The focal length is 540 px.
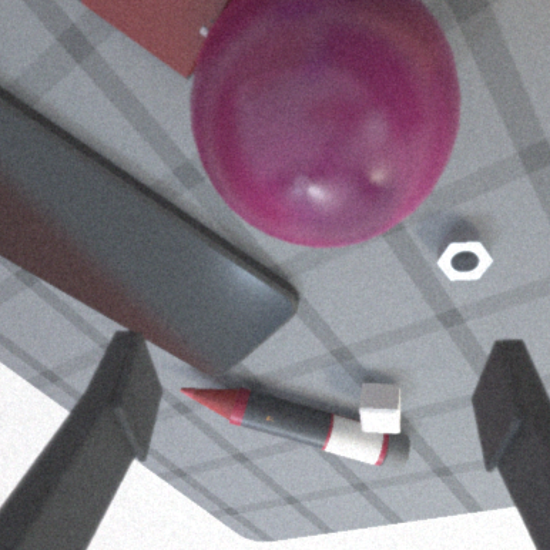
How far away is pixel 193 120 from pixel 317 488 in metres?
0.262

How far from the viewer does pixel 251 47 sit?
4.39 inches

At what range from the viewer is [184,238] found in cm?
20.9

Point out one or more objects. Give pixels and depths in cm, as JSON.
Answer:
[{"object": "block", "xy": [381, 408], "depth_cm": 23.9}, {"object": "marker", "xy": [305, 425], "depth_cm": 26.1}, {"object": "nut", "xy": [466, 264], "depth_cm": 19.5}, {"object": "ball", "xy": [325, 103], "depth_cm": 10.7}, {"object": "phone", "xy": [89, 225], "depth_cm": 21.4}]

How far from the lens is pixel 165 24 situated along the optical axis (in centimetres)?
14.4

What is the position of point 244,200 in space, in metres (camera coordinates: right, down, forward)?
(-0.007, -0.017, 0.126)

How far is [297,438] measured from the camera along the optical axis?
26.2cm

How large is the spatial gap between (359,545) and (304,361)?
7.61 inches

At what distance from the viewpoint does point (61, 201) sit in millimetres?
209

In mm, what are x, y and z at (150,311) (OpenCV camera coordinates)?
(-54, 16, 239)

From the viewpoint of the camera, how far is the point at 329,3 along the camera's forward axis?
0.109 meters

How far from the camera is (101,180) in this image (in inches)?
7.84

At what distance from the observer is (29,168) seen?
20.2 cm

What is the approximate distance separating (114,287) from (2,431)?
0.626 ft

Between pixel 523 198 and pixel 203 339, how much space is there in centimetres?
14.4
